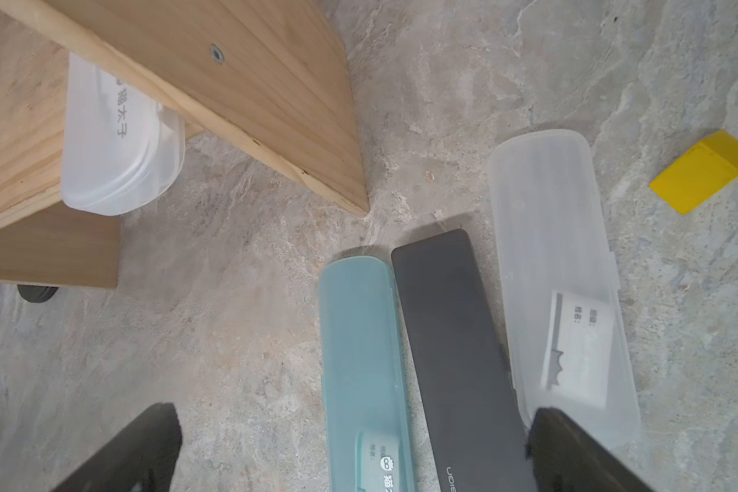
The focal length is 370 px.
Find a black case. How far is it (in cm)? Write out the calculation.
Location: (476, 428)
Opposite edges: (420, 392), (508, 373)
Apparent span = √((508 - 420)² + (392 - 373)²) = 90 px
Physical span ≈ 7.0 cm
Depth = focal length × physical span / apparent span = 370 × 7.0 / 90 = 28.8 cm
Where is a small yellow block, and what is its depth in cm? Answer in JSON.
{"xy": [718, 157], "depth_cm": 24.3}
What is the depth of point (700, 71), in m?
0.279
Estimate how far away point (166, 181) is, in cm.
17.2
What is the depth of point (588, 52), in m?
0.316
